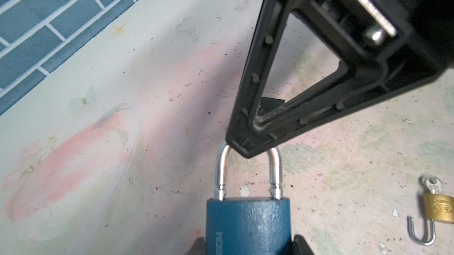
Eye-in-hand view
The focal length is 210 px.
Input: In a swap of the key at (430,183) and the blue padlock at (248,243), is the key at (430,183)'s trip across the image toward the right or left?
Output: Left
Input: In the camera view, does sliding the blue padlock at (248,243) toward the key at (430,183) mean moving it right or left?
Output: Right
